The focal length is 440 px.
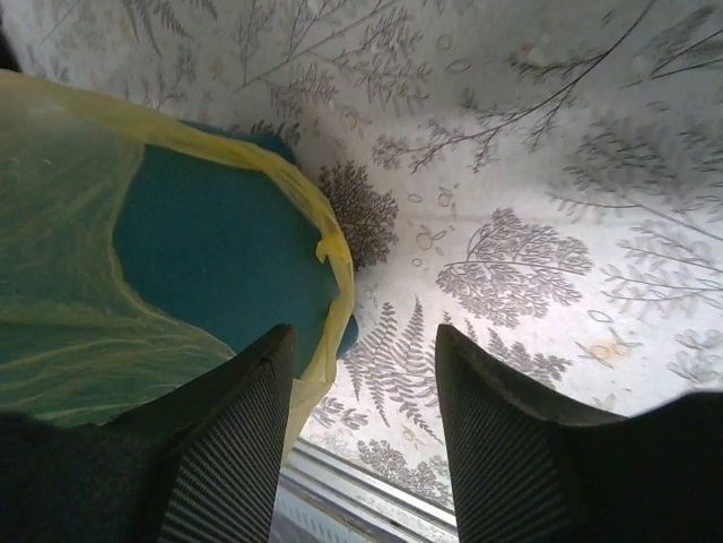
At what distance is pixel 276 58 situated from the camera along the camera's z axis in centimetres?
23.9

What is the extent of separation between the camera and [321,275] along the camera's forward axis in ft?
0.73

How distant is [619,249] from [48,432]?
0.18 m

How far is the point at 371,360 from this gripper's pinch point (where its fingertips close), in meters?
0.14

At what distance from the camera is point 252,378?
0.315 feet

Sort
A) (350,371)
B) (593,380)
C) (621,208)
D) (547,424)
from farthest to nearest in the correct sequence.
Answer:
(350,371)
(593,380)
(621,208)
(547,424)

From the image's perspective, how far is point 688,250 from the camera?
156mm

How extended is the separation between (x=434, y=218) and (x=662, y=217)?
95 mm

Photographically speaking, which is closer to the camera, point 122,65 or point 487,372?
point 487,372

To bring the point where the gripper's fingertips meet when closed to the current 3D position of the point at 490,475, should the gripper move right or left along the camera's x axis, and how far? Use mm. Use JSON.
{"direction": "right", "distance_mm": 24}

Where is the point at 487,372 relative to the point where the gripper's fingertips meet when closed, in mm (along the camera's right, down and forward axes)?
(28, 3, -52)

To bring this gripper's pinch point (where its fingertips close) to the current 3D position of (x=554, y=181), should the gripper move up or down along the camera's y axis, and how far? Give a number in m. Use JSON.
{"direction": "up", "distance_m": 0.057}

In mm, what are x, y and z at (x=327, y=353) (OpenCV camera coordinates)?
(-18, 37, 217)

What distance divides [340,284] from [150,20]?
23.0cm

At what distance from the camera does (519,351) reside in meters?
0.22

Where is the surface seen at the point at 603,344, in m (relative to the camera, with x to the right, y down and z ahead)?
(0.104, 0.029, 0.188)

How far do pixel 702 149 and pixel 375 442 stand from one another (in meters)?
0.26

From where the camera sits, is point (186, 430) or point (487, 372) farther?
point (487, 372)

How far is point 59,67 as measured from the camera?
1.327 ft

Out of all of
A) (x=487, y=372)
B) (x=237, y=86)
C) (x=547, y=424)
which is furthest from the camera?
(x=237, y=86)

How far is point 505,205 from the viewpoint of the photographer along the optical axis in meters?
0.19

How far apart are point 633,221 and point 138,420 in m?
0.17

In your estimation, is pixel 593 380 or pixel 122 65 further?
pixel 122 65

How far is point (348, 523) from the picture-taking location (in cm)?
39.5

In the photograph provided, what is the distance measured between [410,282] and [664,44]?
14.7 centimetres

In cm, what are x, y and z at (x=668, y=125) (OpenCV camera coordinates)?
(10.3, -5.1, 14.6)

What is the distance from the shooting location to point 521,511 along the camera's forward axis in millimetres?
68
